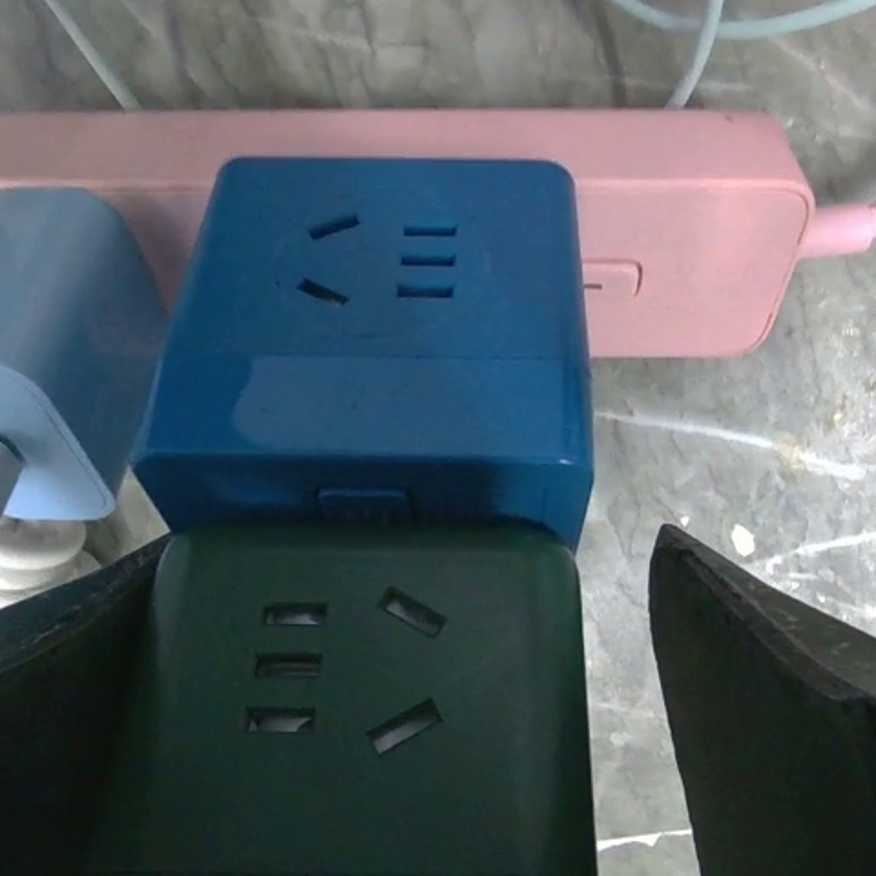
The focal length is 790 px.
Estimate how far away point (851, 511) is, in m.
0.19
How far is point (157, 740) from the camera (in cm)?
9.0
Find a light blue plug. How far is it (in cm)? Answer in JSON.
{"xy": [19, 356], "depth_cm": 12.1}
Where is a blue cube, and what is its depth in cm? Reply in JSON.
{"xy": [373, 393], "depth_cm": 10.2}
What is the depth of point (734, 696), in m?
0.10
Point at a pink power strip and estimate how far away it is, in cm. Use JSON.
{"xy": [690, 183], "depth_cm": 14.1}
